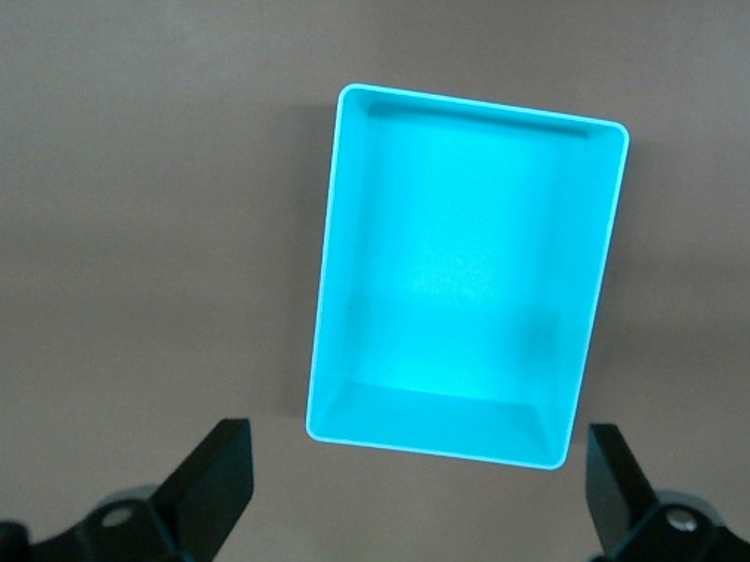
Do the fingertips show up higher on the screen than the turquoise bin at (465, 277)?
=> no
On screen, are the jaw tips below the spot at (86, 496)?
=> no
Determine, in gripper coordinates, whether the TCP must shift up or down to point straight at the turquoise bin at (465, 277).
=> down
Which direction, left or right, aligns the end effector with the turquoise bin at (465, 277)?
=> right
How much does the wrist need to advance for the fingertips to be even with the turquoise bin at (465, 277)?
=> ~16.5 inches
